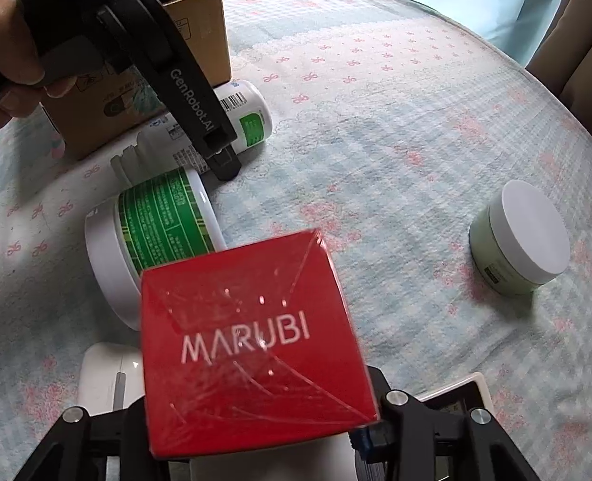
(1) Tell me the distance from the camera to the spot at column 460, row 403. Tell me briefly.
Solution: Approximately 4.4 in.
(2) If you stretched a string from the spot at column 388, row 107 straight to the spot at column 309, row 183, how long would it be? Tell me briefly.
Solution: The distance is about 4.7 in.
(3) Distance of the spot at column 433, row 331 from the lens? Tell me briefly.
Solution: It's 5.5 in away.
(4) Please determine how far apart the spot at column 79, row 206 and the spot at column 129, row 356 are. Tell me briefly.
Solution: Roughly 5.0 in.
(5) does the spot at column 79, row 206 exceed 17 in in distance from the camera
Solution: no
